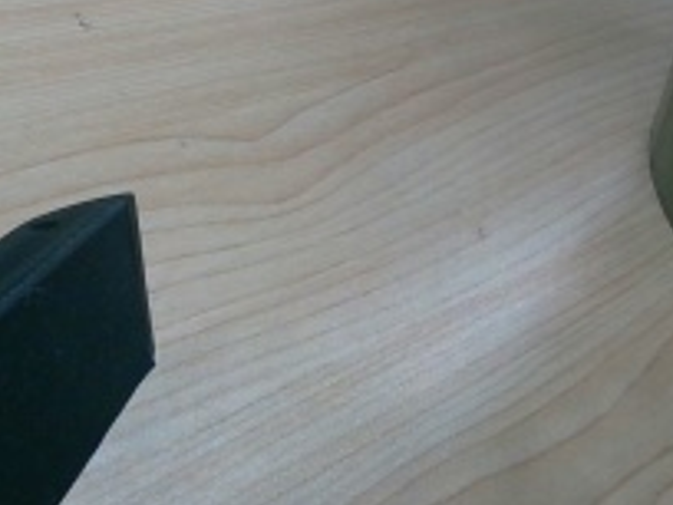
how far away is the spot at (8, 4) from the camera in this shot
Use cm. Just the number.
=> 23.7
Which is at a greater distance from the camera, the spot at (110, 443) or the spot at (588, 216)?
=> spot at (588, 216)
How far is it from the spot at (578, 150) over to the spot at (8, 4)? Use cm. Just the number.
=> 18.5
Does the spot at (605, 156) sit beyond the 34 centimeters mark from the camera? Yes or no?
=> No.
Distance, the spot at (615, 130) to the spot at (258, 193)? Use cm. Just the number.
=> 11.0
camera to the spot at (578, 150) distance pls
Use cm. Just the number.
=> 20.2
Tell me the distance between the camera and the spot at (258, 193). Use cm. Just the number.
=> 18.5
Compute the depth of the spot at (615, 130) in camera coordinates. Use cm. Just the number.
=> 20.9
